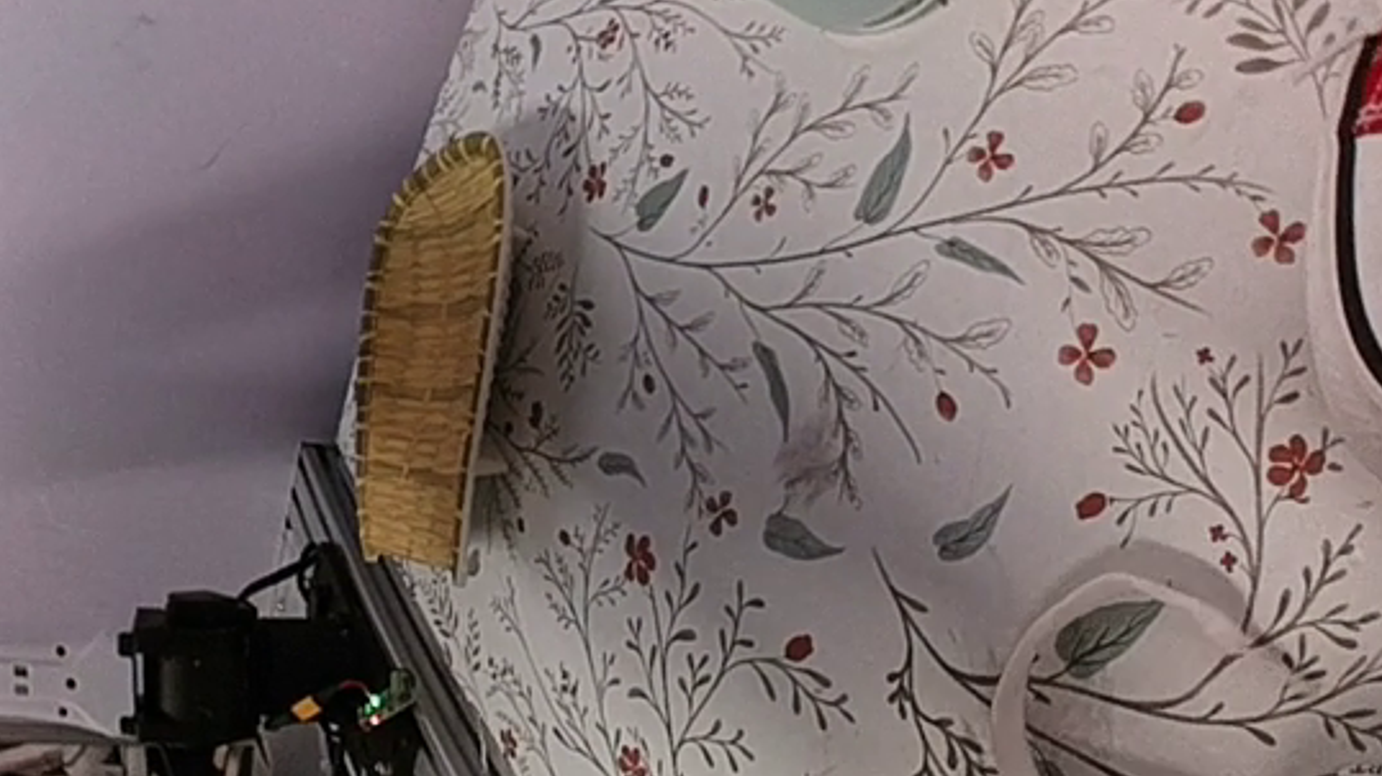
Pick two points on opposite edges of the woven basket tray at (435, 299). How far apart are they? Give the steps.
Physical span ≈ 21.1 cm
Opposite edges: (398, 557), (457, 140)
Span in pixels = √((457 − 398)² + (557 − 140)²) = 421 px
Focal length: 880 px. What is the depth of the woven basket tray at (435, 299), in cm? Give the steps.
Depth = focal length × physical span / span in pixels = 880 × 21.1 / 421 = 44.1 cm
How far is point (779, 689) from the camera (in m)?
0.26
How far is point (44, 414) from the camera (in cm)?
53.6
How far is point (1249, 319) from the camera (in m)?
0.16
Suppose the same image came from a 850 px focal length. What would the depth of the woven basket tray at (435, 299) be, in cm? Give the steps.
Depth = focal length × physical span / span in pixels = 850 × 21.1 / 421 = 42.6 cm
